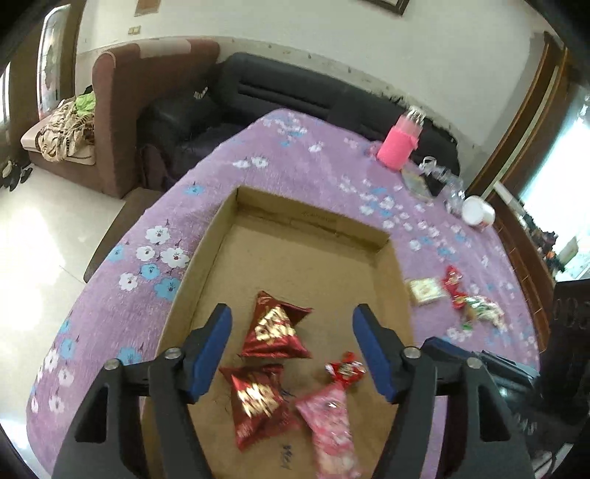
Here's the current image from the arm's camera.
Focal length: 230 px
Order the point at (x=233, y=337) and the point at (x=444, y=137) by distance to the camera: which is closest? point at (x=233, y=337)
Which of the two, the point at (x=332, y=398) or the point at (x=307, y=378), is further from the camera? point at (x=307, y=378)
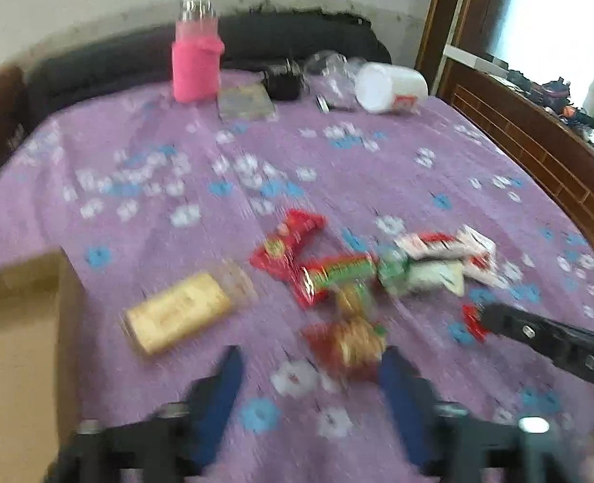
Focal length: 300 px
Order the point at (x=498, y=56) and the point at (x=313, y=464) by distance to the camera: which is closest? point at (x=313, y=464)
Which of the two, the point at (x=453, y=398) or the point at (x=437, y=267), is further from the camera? point at (x=437, y=267)
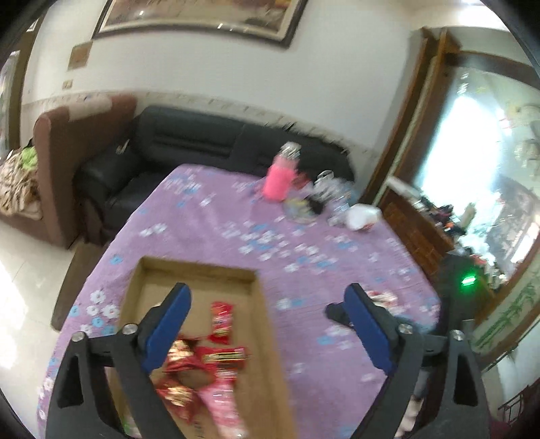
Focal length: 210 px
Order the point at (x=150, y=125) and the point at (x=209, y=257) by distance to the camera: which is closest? point at (x=209, y=257)
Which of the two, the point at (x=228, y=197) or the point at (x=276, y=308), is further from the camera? point at (x=228, y=197)
